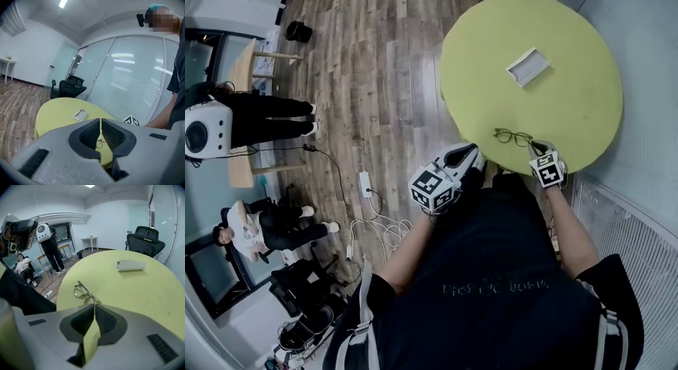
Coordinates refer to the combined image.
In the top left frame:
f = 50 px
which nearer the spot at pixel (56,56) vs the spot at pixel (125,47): the spot at pixel (125,47)
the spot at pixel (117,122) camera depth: 0.086 meters
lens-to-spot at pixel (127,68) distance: 0.713 meters
